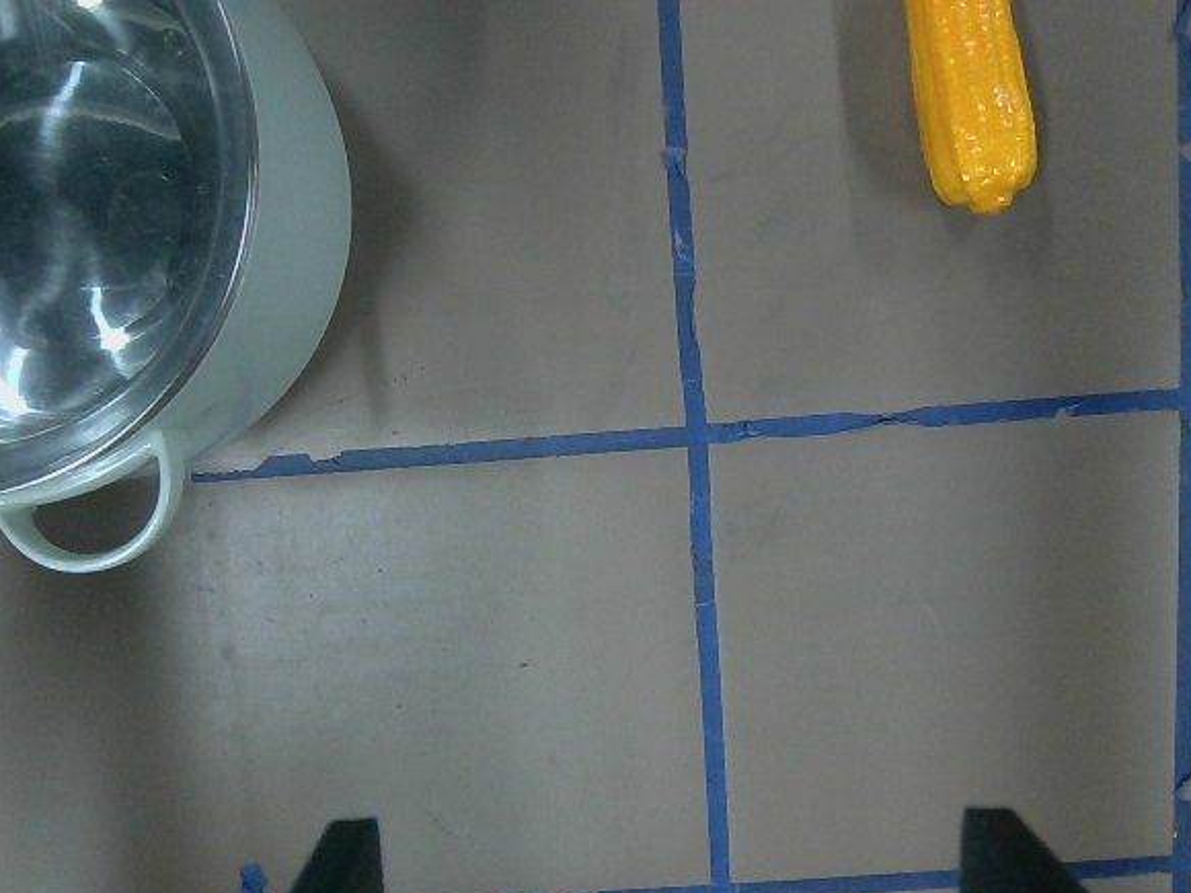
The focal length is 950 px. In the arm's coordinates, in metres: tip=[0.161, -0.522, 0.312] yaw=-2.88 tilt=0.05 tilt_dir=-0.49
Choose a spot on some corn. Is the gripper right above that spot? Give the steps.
Corn: at (970, 81)
Where the gripper would land: (641, 571)
Error right in the picture ≈ 0.142 m
Error up in the picture ≈ 0.214 m
Picture right, in the arm's axes = (cos(yaw), sin(yaw)) = (cos(-2.88), sin(-2.88)) = (-0.966, -0.259)
Picture up, in the arm's axes = (-sin(yaw), cos(yaw)) = (0.259, -0.966)
Move = error right · picture right + error up · picture up = 0.142 · (-0.966, -0.259) + 0.214 · (0.259, -0.966) = (-0.082, -0.244) m
New position = tip + move = (0.161, -0.522) + (-0.082, -0.244) = (0.079, -0.766) m
Length of the move = √((-0.082)² + (-0.244)²) = 0.257 m
Lined up (within 0.02 m)? 0.257 ≥ 0.02, so no
